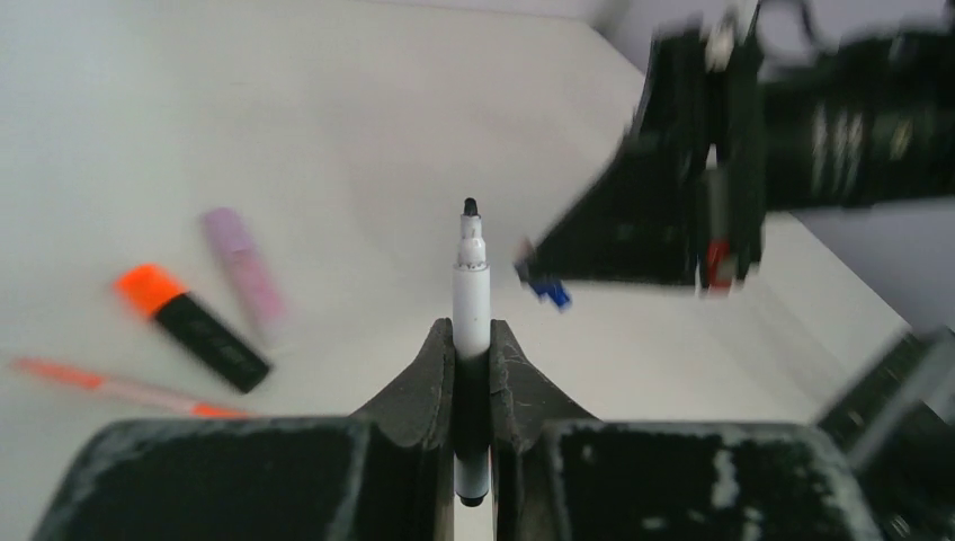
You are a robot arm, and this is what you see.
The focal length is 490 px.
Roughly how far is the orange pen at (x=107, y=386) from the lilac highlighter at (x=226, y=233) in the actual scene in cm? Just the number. 12.0
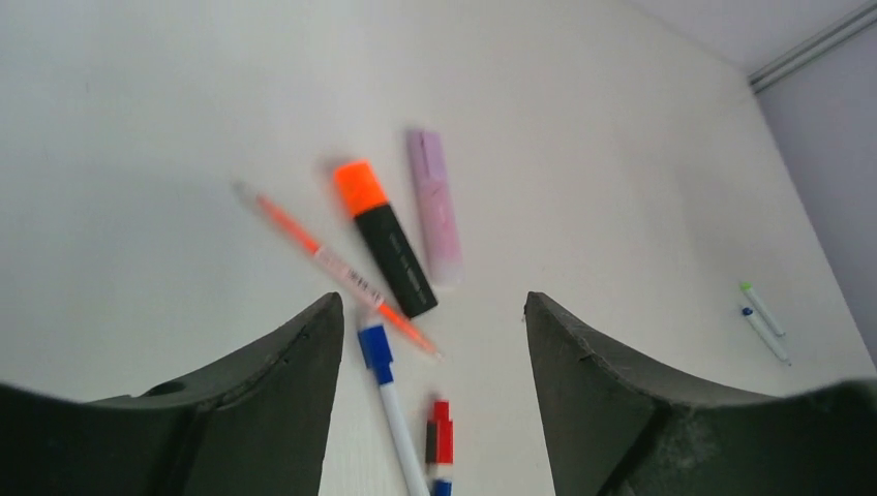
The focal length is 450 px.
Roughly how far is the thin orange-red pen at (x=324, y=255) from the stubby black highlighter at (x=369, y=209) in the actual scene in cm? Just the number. 4.0
